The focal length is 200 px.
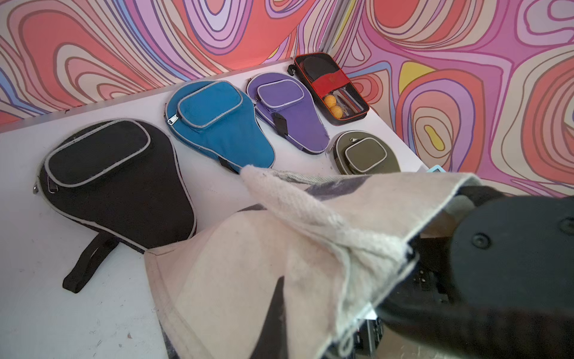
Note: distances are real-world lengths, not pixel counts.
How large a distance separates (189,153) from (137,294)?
0.845ft

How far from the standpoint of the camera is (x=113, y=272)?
0.313m

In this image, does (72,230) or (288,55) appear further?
(288,55)

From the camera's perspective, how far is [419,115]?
0.670 meters

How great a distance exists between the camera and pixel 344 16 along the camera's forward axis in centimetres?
72.8

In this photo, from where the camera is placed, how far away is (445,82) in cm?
58.0

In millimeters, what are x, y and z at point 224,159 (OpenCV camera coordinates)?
(-138, -35, 440)

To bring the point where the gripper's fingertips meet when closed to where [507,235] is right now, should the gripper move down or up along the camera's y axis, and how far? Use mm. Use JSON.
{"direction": "up", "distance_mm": 26}

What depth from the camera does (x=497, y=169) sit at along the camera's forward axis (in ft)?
1.879

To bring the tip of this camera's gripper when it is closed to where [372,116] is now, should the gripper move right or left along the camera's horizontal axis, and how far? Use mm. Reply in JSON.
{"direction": "right", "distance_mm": 290}

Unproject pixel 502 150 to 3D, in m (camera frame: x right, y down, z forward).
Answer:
(0.588, -0.067, 0.549)

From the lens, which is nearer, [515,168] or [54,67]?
[54,67]

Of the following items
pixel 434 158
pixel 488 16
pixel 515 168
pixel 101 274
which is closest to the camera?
pixel 101 274

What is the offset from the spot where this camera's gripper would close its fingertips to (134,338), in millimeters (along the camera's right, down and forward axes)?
(-220, 166, 191)

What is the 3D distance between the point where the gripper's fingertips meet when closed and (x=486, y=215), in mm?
99

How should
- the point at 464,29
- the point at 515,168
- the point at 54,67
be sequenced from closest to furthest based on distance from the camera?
1. the point at 54,67
2. the point at 464,29
3. the point at 515,168

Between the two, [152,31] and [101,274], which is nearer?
[101,274]

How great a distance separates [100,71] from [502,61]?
0.914 meters

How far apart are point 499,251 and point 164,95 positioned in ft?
2.003

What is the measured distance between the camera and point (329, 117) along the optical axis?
23.89 inches

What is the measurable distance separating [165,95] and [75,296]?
405 millimetres

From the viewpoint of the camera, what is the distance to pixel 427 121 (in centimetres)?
65.9

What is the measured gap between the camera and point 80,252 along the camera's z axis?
12.28 inches

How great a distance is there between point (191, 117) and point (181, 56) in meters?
0.184

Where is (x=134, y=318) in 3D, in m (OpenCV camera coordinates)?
(-0.226, 0.196, 0.296)

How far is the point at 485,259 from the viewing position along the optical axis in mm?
90

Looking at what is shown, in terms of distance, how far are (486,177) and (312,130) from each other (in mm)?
544
